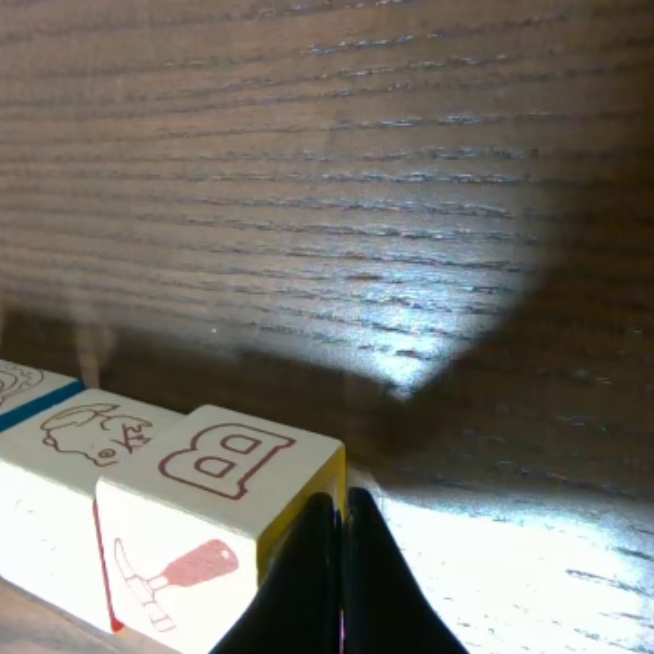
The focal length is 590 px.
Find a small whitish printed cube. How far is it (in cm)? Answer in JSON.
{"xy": [198, 502], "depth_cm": 8.3}
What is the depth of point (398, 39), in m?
0.079
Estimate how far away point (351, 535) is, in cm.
7.7
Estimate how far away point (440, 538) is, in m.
0.100
